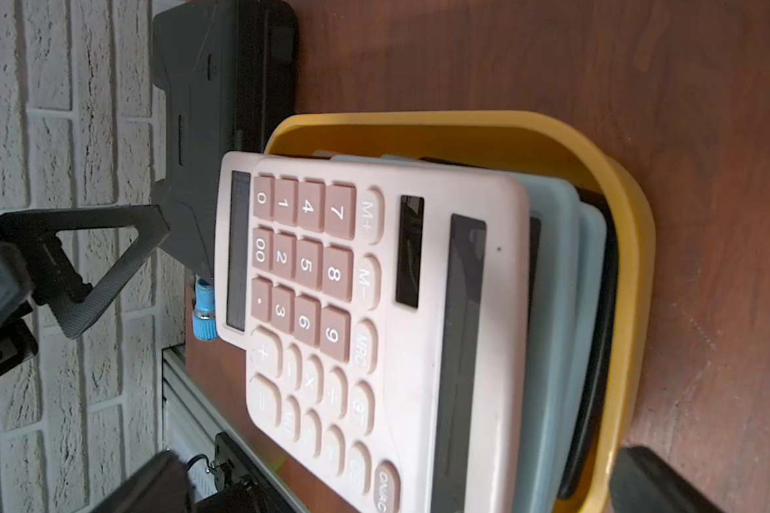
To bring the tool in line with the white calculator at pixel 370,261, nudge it left.
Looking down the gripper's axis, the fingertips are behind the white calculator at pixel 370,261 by seven centimetres.
